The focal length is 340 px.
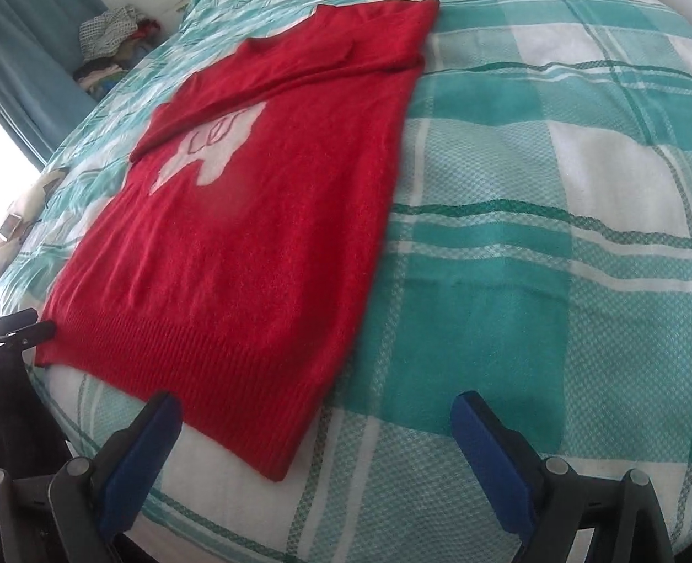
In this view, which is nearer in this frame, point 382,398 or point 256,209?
point 382,398

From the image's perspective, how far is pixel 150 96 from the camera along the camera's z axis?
53.1 centimetres

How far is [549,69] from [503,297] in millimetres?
201

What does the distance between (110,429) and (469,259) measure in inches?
8.84

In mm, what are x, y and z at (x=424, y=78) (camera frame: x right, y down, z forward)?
(62, -153, 219)

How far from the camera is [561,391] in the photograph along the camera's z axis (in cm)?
10.1

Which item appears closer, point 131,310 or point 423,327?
point 423,327

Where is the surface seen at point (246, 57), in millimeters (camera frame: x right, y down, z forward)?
(-132, -322, 393)

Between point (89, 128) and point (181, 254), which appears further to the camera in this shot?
point (89, 128)

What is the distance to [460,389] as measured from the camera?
4.57 inches

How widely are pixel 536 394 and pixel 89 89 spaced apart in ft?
8.14

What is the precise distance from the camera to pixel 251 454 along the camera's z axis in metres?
0.13

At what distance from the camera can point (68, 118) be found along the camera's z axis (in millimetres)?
1332

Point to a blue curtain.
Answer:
[17, 29]

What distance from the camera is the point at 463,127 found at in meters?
0.17

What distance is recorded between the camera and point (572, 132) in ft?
0.47

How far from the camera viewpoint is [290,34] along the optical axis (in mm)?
379

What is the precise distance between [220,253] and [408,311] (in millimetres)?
108
